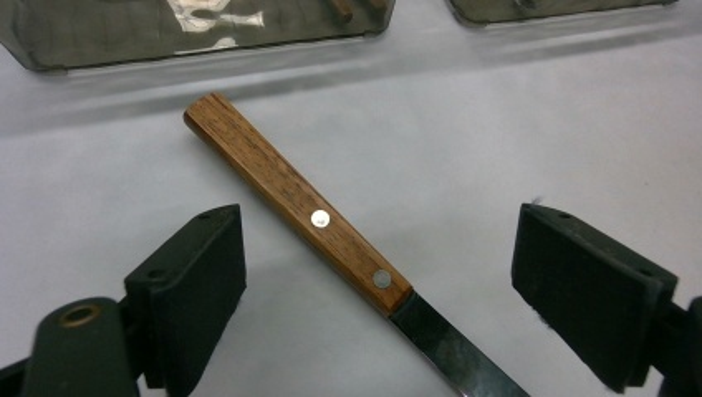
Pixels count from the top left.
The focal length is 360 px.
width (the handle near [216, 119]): 1.4cm
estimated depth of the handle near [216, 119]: 12.5cm
